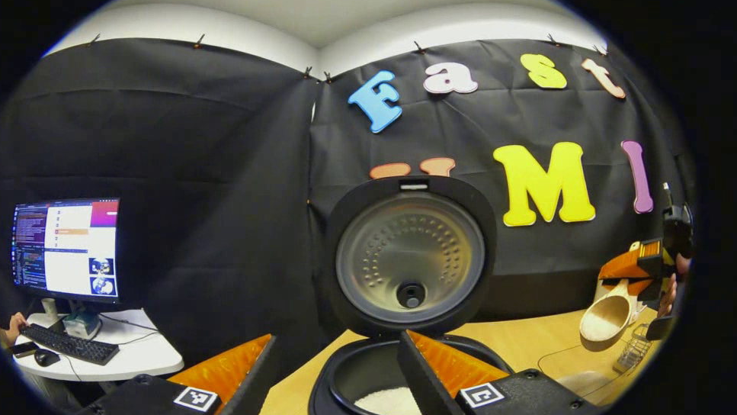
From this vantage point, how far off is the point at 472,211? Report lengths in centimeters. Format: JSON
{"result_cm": 28}
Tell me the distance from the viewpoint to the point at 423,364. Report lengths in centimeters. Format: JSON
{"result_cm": 9}
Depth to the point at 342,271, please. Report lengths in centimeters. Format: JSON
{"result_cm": 31}
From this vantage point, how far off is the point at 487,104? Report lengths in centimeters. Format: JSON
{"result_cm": 75}
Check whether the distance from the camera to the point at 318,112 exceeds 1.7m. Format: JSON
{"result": false}
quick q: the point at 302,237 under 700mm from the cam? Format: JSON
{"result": false}
